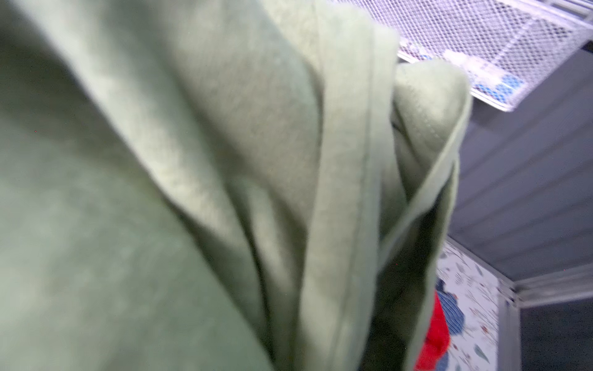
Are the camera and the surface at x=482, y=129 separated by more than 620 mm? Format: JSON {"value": false}
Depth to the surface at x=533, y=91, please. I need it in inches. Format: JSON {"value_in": 14.4}
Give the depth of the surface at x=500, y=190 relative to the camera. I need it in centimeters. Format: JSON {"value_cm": 47.9}
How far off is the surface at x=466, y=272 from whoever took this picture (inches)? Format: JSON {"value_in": 21.2}
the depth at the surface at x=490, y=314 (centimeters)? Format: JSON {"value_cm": 48.7}
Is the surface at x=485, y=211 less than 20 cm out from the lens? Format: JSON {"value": false}
